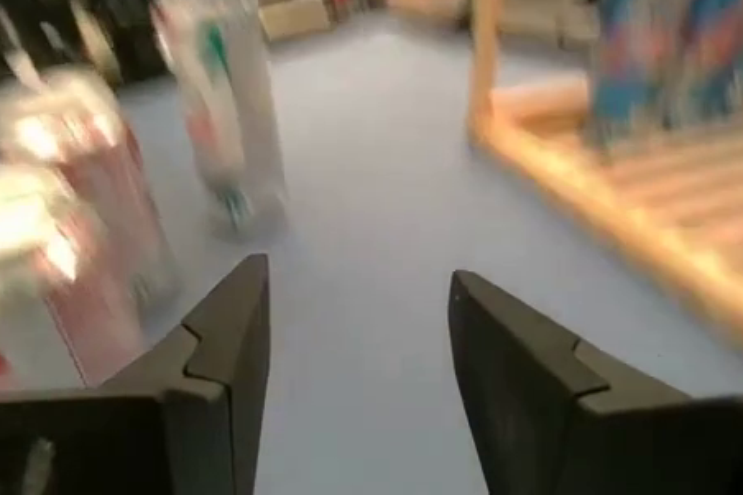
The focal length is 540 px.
the Diet Coke can at (x=59, y=127) along-axis offset from the fingertips ... 6 inches
the Diet Coke can at (x=59, y=127) left-right relation to gripper ... Left
